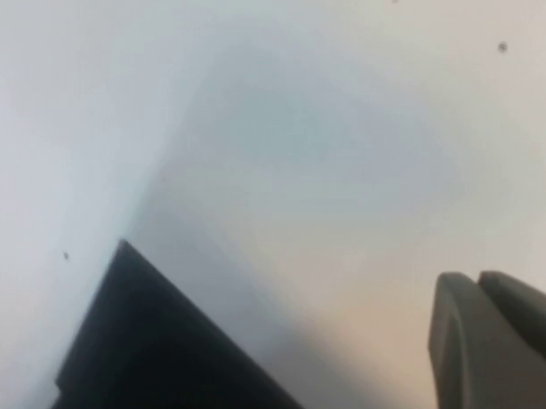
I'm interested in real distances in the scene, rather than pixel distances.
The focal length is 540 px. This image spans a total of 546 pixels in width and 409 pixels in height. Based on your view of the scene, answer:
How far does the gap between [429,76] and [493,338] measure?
151 millimetres

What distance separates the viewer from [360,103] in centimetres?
22.7

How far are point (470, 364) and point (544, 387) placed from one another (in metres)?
0.010

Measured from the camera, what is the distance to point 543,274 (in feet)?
0.634

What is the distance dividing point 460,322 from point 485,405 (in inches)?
0.96

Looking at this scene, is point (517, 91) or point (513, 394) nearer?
point (513, 394)

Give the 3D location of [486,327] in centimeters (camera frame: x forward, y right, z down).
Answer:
(9.3, 3.7, 2.1)

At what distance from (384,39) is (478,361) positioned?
0.564 ft

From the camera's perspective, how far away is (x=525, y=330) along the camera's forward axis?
9.2cm

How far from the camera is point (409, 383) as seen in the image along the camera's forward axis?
0.676ft

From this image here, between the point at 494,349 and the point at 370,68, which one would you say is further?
the point at 370,68

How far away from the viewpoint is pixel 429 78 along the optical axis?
0.717 feet

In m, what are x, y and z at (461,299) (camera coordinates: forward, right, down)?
(0.103, 0.036, 0.018)

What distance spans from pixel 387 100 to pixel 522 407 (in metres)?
0.168

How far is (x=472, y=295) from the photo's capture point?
0.104m

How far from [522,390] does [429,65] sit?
0.167 m

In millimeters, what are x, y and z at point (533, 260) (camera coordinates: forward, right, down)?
(196, 93, 20)

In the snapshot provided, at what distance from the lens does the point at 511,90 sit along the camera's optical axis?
20.7 cm

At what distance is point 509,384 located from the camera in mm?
77

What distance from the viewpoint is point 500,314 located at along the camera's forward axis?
9.7cm
